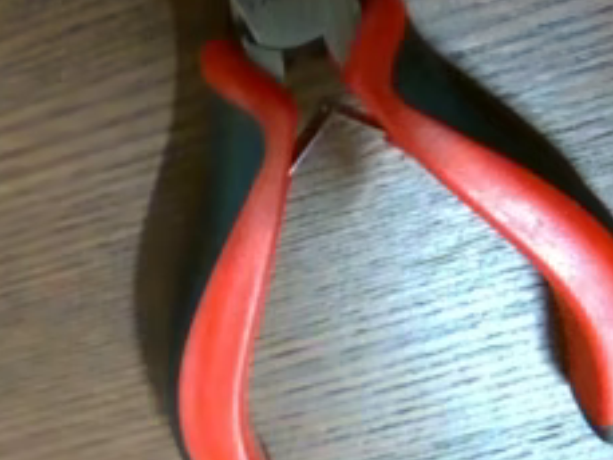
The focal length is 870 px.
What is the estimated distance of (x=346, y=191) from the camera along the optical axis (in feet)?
0.401

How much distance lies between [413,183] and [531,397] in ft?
0.153

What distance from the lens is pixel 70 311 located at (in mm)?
125

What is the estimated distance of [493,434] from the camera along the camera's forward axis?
15.2cm

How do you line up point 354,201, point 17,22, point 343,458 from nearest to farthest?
point 17,22 < point 354,201 < point 343,458

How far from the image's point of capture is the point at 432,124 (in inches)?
4.24

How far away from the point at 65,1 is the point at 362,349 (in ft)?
0.227

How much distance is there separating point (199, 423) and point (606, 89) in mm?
70

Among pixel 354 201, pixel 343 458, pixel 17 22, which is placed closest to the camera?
pixel 17 22

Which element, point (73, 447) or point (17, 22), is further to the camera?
point (73, 447)

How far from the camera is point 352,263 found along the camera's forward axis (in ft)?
0.423

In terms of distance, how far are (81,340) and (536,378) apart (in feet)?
0.236

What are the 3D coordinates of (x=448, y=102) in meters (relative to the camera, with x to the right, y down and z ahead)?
(0.017, -0.016, 0.111)

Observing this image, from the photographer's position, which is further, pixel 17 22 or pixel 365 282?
pixel 365 282

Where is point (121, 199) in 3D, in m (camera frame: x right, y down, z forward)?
(-0.025, -0.004, 0.117)

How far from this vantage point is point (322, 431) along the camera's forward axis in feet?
0.479

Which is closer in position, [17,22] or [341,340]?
[17,22]

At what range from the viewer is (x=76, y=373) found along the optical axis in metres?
0.131

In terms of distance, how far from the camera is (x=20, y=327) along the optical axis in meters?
0.125

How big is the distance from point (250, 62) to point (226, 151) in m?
0.013

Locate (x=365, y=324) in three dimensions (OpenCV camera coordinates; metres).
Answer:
(0.008, 0.014, 0.135)

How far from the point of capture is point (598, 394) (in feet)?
0.443
